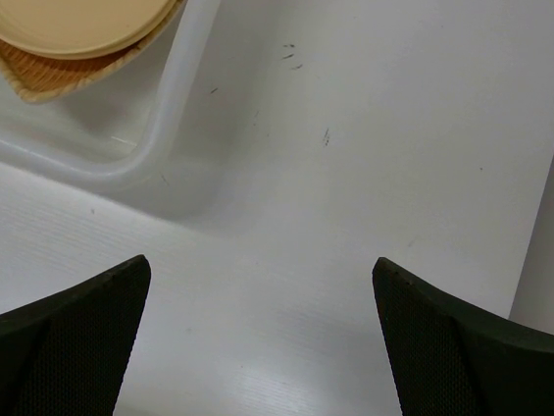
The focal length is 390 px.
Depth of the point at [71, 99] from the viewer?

around 35.8 cm

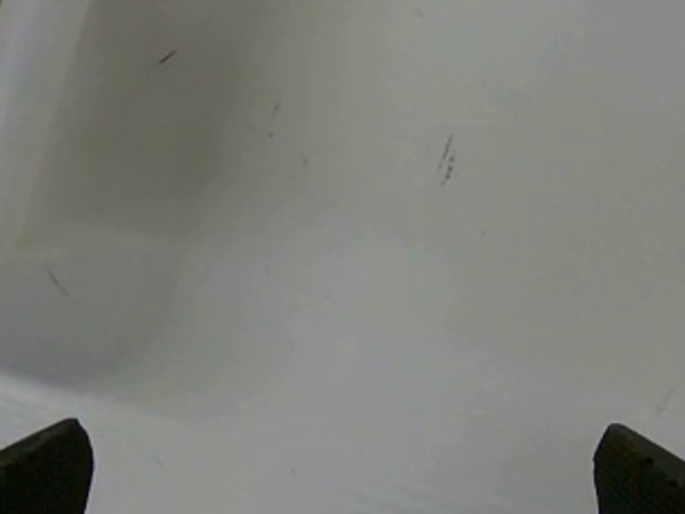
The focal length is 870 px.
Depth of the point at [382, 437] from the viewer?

around 33.7 cm

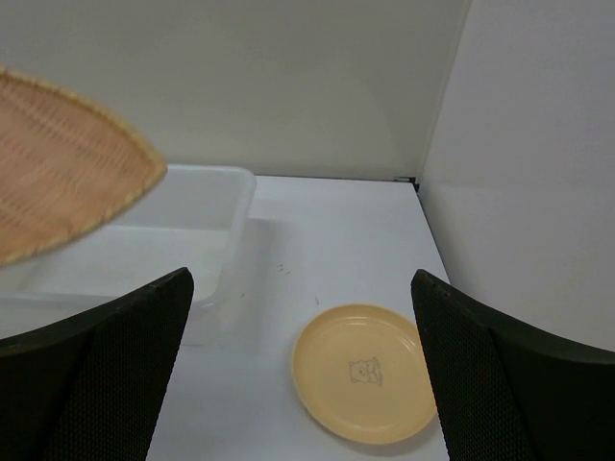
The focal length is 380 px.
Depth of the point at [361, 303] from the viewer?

around 58.1 cm

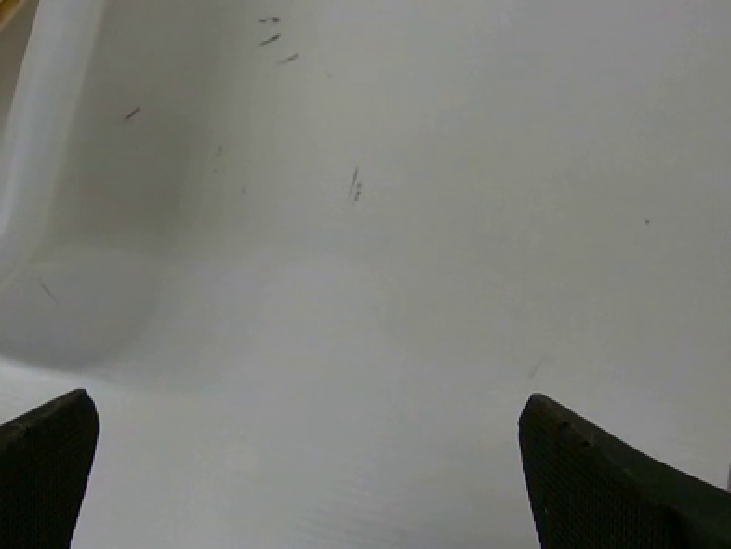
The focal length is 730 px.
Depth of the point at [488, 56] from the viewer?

around 40.7 cm

